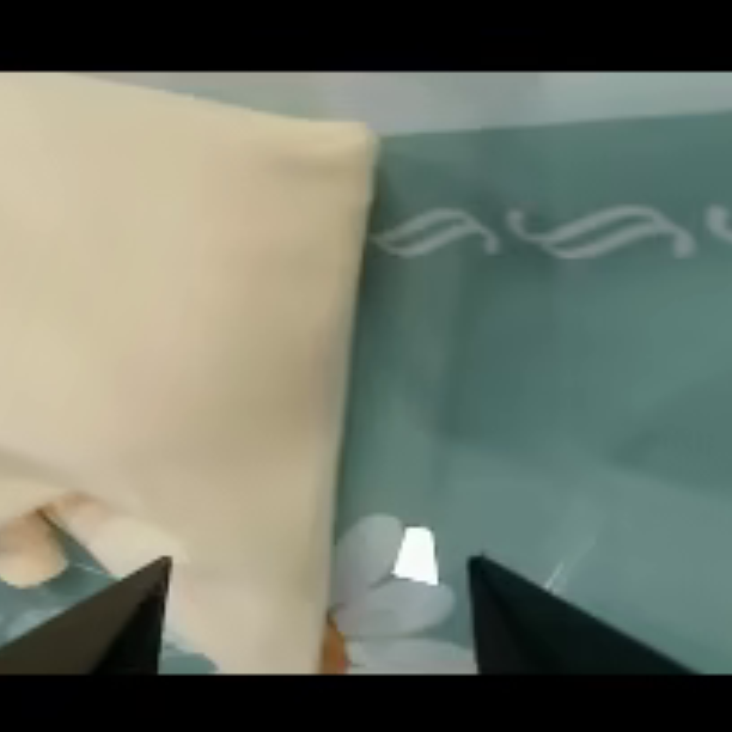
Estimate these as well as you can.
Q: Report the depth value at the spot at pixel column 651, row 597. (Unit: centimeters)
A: 17.5cm.
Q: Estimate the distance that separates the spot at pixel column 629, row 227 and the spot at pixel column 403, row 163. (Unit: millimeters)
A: 48mm.
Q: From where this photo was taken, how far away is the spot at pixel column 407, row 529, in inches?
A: 8.1in.
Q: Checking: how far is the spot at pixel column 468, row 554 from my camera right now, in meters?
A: 0.198m.
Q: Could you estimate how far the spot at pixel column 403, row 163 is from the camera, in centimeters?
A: 17.5cm.
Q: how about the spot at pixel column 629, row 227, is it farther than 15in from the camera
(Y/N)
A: N.
